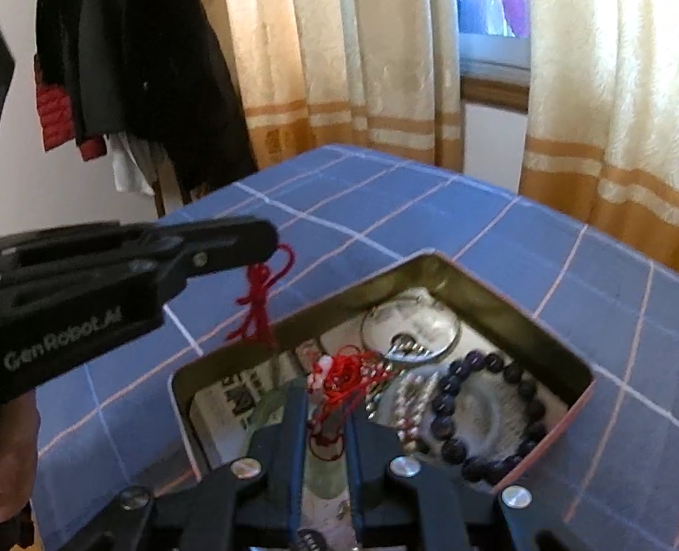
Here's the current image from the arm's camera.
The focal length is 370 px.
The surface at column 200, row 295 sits 309 millimeters from the camera.
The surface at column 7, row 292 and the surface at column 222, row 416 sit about 163 millimeters from each other.
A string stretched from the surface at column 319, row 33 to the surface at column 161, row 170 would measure 750 millimeters.
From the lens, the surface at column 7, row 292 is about 65 millimeters away.
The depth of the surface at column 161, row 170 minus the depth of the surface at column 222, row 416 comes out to 979 millimeters.
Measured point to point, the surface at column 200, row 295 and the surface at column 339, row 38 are 819 millimeters apart.
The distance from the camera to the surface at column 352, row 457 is 83 millimeters.
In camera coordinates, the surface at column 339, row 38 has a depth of 805 millimeters.
